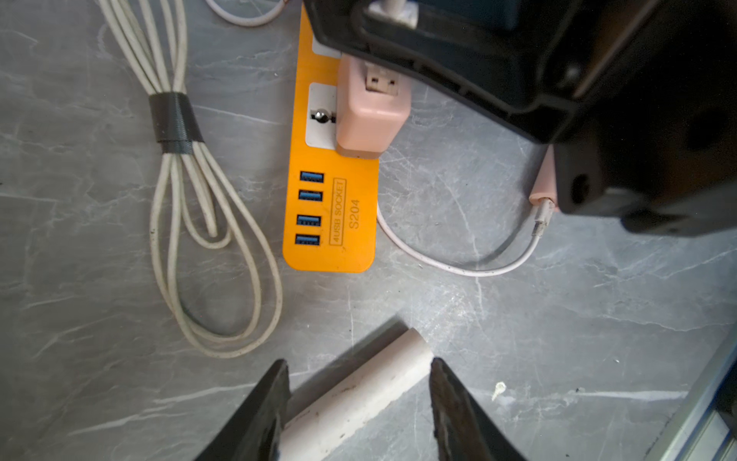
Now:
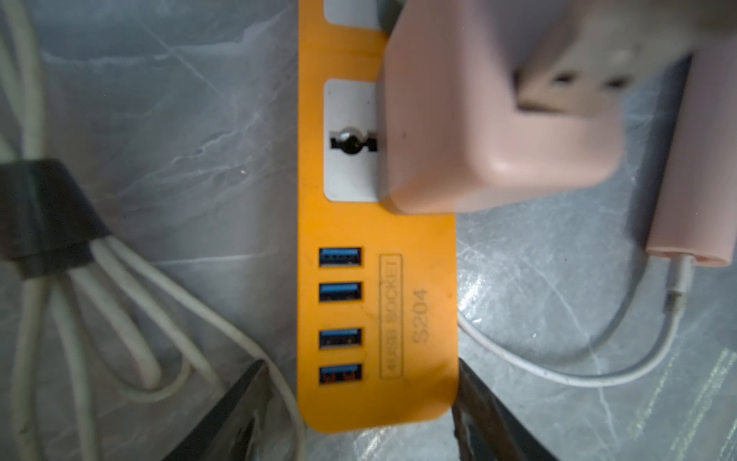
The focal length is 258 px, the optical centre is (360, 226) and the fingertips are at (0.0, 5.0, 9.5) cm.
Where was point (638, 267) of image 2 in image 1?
[524, 211]
